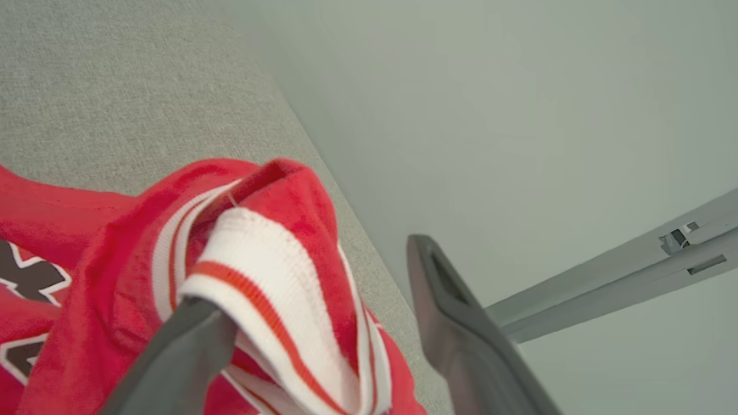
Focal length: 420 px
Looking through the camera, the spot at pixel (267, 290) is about 8.8 cm away.
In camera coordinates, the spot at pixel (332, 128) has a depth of 66.0 cm.
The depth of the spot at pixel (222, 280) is 8.3 cm.
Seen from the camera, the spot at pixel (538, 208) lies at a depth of 50.7 cm.
